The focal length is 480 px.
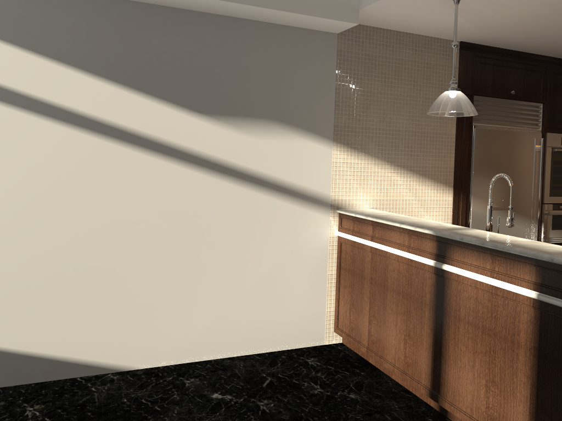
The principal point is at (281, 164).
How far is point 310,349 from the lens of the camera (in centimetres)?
377

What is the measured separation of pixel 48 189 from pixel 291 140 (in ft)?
5.65

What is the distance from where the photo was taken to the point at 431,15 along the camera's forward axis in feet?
11.8

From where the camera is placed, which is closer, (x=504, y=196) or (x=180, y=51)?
(x=180, y=51)

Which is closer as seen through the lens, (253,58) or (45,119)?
(45,119)

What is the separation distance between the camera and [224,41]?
3482 millimetres

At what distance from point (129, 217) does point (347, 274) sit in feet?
5.54

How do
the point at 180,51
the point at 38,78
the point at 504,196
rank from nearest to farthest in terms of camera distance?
the point at 38,78 < the point at 180,51 < the point at 504,196

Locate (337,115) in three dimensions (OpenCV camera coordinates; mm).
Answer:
(449, -390, 3865)

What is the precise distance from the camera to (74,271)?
3.13 m

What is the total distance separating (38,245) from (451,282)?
8.24ft

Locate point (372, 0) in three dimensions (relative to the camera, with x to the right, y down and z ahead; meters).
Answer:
(0.64, -1.16, 3.41)

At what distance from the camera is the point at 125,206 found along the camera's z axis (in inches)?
128

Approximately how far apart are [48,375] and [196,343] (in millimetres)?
957

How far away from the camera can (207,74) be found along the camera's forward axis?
3.44 meters

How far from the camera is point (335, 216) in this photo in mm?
3885

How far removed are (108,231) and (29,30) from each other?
53.3 inches

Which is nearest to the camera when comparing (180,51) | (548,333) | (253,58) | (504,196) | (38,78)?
(548,333)

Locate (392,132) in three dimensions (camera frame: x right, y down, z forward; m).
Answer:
(0.94, -0.27, 4.08)

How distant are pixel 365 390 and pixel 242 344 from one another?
0.96 meters

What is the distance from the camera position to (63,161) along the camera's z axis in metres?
3.09

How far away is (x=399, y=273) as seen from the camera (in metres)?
3.18
